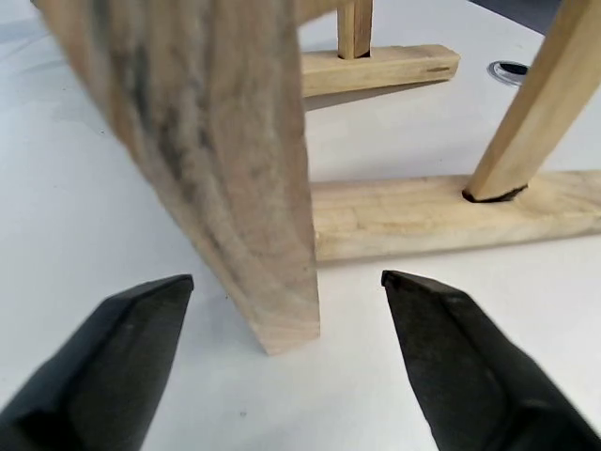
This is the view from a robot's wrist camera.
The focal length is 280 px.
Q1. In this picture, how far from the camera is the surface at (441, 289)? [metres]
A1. 0.074 m or so.

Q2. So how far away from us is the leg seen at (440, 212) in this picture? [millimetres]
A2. The leg seen at (440, 212) sits about 155 mm away.

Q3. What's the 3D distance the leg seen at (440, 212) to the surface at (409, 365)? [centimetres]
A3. 10.1 cm

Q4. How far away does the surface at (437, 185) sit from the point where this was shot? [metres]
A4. About 0.166 m.

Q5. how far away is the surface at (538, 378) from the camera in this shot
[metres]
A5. The depth is 0.056 m.

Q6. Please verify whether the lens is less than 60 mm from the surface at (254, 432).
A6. Nope

